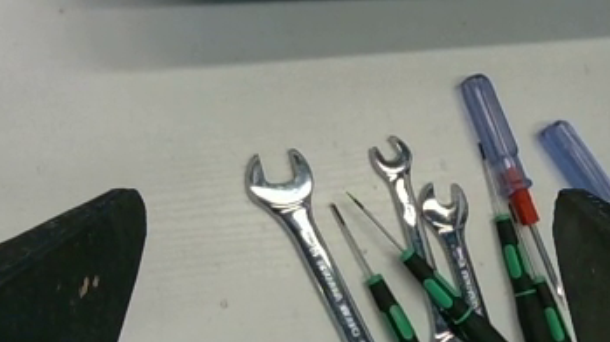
Say whether the arm needs to shift left or right to align with the silver wrenches seen at (x=334, y=302).
left
What lateral offset do the fingertips have to make up to be aligned with the green-black drivers seen at (x=413, y=337) (cm)? A rough figure will do. Number only. Positive means right.
3
Along the gripper's forward direction, how far do the fingertips have left to the green-black drivers seen at (x=413, y=337) (cm)? A rough figure will do. Number only.
7
